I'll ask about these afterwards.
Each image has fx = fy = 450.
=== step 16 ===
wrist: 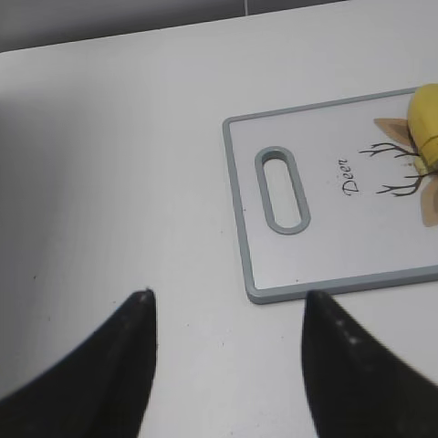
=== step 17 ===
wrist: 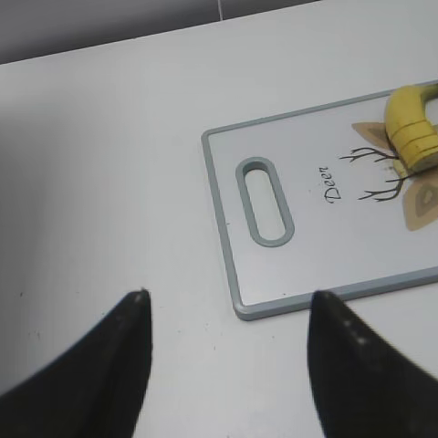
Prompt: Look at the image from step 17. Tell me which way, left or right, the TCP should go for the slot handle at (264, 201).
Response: right

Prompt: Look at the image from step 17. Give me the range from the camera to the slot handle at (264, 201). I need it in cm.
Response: 42.5 cm

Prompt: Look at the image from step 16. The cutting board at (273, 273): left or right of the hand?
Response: right

